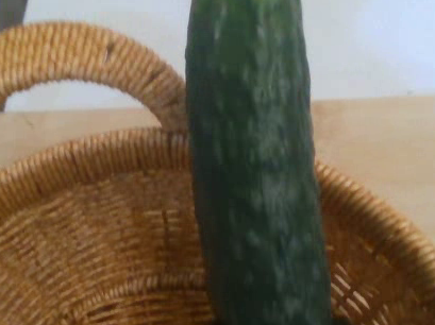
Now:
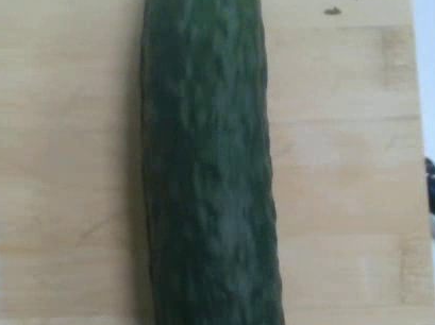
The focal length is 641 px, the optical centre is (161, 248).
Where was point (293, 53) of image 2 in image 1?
out of view
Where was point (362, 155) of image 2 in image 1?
out of view
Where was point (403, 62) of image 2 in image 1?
out of view
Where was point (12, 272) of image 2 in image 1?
out of view
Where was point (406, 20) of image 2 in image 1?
out of view
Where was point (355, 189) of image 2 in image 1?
out of view
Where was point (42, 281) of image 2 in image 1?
out of view
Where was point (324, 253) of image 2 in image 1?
out of view
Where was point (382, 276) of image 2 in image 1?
out of view
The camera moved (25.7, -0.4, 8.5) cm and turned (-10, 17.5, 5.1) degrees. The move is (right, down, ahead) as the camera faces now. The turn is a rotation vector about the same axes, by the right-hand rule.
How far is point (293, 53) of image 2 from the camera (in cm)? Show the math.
Same point in image 1: out of view, so can't triangulate
Estimated depth ≈ 22.3 cm
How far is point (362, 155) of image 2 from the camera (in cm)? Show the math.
Same point in image 1: out of view, so can't triangulate
Estimated depth ≈ 21.7 cm
